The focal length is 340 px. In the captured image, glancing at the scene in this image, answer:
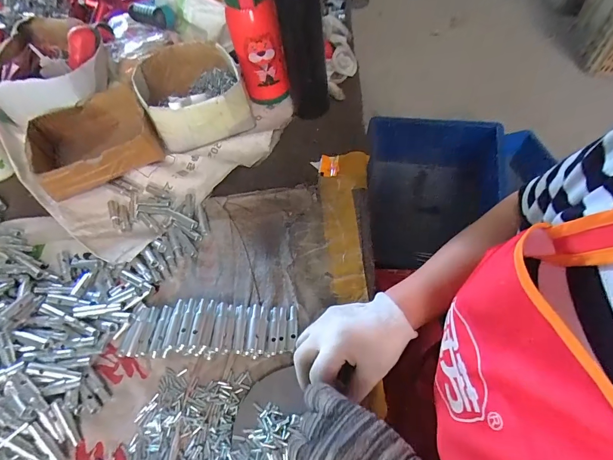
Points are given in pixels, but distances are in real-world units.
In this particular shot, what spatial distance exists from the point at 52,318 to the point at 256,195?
28.6cm

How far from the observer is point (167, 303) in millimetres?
421

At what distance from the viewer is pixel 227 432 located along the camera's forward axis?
13.12 inches

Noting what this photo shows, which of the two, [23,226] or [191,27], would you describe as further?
[191,27]

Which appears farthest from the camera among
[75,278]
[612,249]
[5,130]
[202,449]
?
[5,130]

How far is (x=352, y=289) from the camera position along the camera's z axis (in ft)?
1.318

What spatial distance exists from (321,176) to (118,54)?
39.1cm

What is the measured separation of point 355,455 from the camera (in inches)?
8.52

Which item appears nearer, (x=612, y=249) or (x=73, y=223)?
(x=612, y=249)

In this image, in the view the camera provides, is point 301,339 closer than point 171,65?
Yes

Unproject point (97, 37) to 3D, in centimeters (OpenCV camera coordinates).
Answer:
(-31.4, -28.9, 50.3)

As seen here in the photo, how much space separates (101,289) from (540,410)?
460 mm

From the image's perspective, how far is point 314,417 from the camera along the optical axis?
25.4 cm

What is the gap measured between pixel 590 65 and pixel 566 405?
4.372ft

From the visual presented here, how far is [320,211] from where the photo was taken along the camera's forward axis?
1.529ft

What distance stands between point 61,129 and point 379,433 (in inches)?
24.75

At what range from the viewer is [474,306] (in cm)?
25.7

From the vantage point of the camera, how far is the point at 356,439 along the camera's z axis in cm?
22.2

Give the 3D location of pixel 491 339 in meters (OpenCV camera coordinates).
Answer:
(0.131, 0.078, 0.237)

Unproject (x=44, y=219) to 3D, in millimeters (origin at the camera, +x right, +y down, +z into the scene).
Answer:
(-381, -15, 489)

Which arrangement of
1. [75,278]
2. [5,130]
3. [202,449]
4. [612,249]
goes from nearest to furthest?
[612,249], [202,449], [75,278], [5,130]

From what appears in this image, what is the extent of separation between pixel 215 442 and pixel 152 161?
1.301 ft

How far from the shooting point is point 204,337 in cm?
34.9
